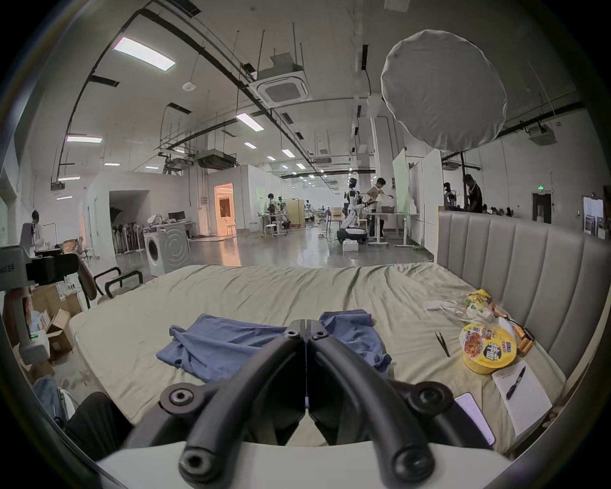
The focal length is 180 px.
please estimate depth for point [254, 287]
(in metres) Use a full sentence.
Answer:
The camera sees point [254, 287] at a depth of 0.901 metres.
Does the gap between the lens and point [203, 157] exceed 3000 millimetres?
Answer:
Yes
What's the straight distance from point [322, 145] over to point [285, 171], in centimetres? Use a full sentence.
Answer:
The actual distance between point [322, 145] and point [285, 171] is close to 207.7 centimetres.
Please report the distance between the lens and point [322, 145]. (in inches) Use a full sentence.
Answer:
The distance from the camera to point [322, 145] is 292.6 inches.
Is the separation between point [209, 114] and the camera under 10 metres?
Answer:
Yes
